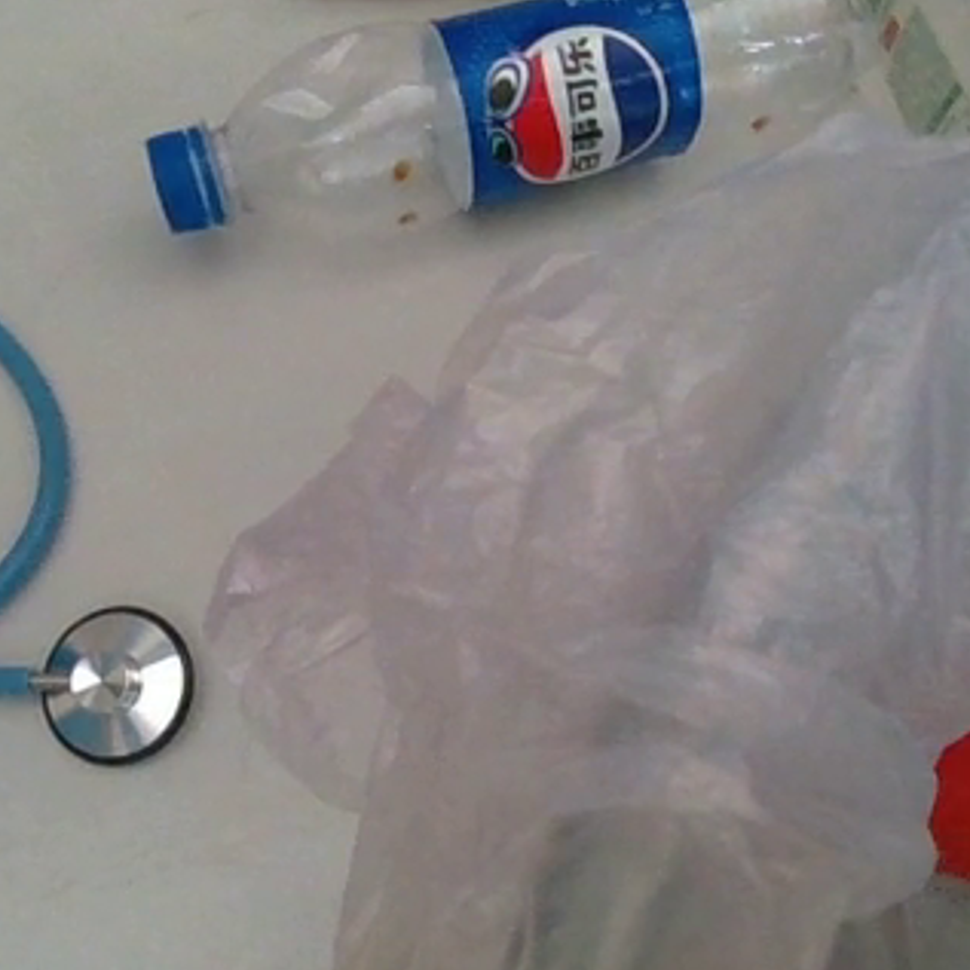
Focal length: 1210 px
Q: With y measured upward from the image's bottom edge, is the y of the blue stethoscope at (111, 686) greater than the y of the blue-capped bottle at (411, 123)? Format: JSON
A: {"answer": "no"}
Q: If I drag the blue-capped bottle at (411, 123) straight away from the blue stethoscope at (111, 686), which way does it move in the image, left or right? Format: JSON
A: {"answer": "right"}
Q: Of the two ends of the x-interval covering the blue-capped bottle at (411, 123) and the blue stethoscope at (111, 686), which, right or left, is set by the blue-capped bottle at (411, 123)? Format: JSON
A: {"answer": "right"}
